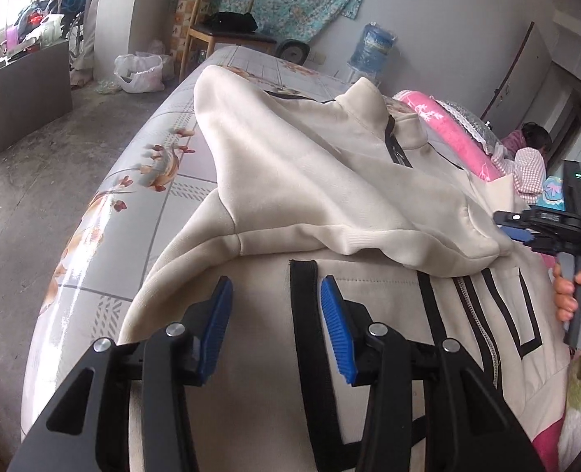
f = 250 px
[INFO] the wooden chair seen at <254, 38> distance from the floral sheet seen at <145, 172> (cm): 130
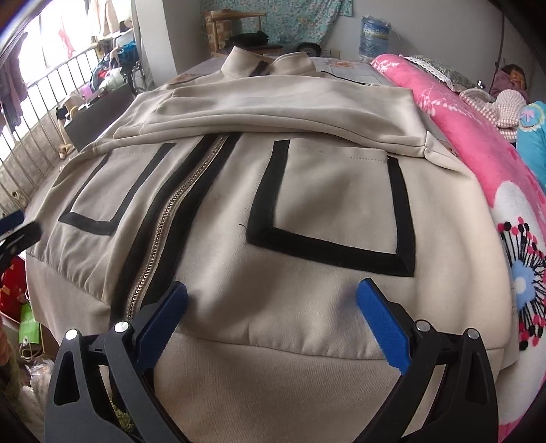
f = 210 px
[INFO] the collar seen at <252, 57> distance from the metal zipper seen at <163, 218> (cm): 36
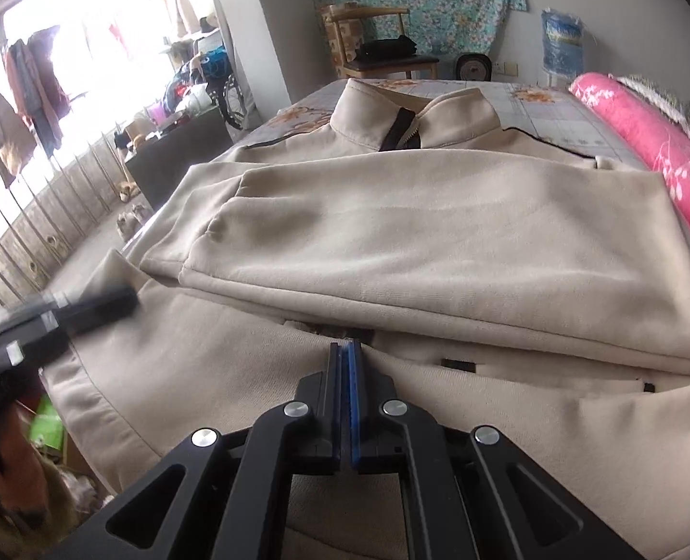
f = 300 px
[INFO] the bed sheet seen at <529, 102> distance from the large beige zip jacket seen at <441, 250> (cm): 43
